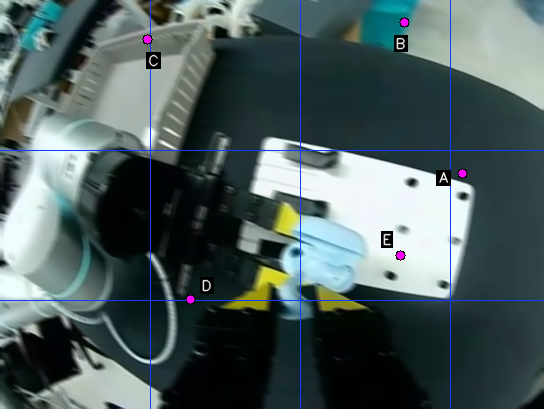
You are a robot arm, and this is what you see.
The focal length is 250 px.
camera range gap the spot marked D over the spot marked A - 8.6 cm.
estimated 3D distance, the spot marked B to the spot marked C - 107.8 cm.
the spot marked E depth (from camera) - 27.4 cm.
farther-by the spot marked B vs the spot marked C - 43.1 cm.
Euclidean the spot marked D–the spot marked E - 30.9 cm.
